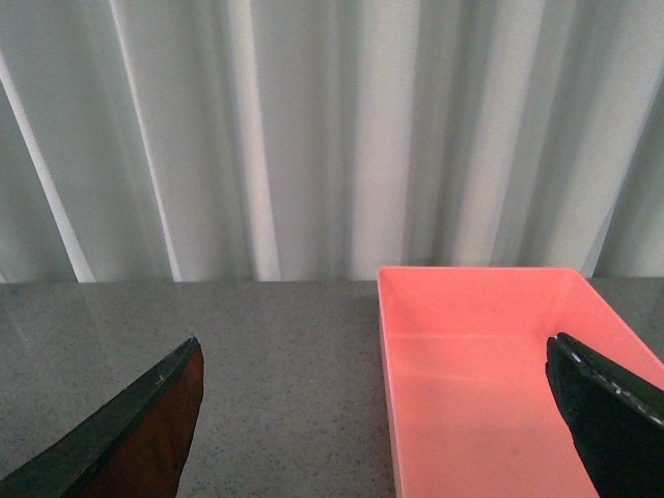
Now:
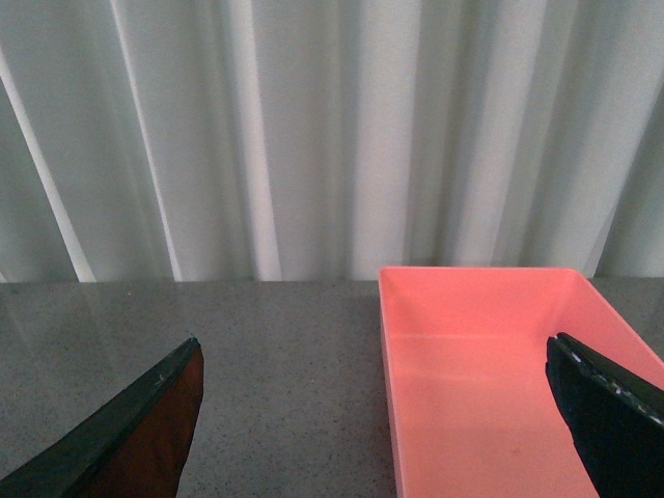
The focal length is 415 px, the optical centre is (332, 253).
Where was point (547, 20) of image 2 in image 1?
[545, 20]
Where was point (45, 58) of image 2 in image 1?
[44, 59]
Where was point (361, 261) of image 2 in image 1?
[360, 262]
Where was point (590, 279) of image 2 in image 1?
[589, 279]
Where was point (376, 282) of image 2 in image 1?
[375, 282]
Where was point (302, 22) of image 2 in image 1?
[301, 23]
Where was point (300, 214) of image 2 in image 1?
[299, 214]
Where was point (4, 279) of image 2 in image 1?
[4, 280]
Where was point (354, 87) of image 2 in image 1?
[353, 88]
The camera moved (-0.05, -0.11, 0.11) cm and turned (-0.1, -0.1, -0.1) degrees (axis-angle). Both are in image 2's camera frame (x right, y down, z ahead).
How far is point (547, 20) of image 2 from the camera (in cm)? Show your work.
In image 1: (545, 20)
Lens distortion: small
Corrected for the turn = (545, 20) rotated by (0.1, 0.1, 0.1) degrees = (547, 19)
Shift in y = 19 − 20 = -1 px, too small to triangulate
Depth ≈ 48.7 cm
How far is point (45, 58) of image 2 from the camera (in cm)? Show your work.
In image 1: (44, 59)
Lens distortion: small
Corrected for the turn = (44, 59) rotated by (0.1, 0.1, 0.1) degrees = (45, 58)
Shift in x = 45 − 45 = 0 px, too small to triangulate
Depth ≈ 51.2 cm
